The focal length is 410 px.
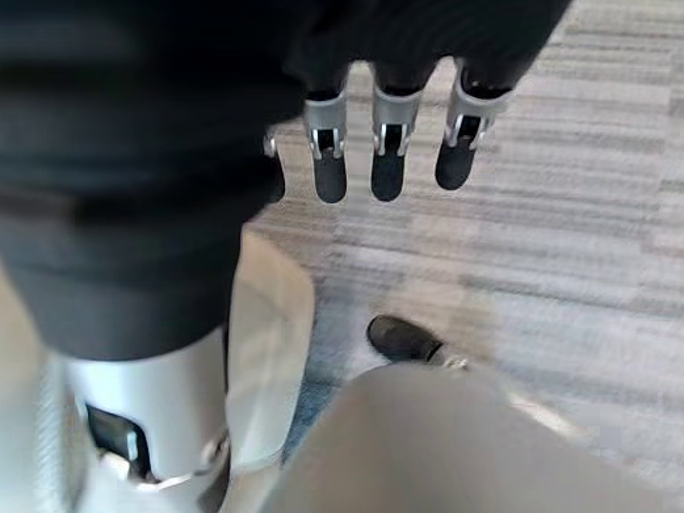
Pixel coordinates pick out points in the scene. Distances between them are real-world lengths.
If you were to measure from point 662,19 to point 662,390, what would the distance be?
21.03 inches

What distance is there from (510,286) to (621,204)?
0.187 meters

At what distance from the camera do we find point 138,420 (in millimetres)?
63

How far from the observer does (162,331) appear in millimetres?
56

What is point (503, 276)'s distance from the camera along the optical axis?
0.608m

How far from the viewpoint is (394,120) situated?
15.9cm

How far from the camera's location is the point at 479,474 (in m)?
0.143

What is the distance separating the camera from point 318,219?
26.03 inches

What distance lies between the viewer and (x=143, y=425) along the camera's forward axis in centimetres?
6.3

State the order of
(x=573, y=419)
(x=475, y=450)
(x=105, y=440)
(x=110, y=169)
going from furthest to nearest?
(x=573, y=419) > (x=475, y=450) > (x=105, y=440) > (x=110, y=169)

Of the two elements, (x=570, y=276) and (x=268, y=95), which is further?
(x=570, y=276)

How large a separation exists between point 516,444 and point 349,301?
468 millimetres

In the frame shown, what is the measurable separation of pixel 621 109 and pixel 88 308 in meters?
0.762

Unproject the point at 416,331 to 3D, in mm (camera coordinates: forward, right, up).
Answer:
(575, 102, -103)

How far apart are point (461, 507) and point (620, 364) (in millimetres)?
527

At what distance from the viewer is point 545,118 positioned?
2.140ft

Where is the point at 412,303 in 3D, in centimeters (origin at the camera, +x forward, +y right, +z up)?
(61.3, 10.2, -7.0)

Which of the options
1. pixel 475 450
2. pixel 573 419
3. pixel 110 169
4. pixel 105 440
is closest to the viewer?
pixel 110 169

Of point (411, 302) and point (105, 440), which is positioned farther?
point (411, 302)

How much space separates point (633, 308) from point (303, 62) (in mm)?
660

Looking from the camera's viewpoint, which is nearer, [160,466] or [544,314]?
[160,466]

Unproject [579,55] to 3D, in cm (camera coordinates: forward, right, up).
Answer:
(66.9, 35.0, 29.7)

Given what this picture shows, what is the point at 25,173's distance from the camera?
4.2 centimetres
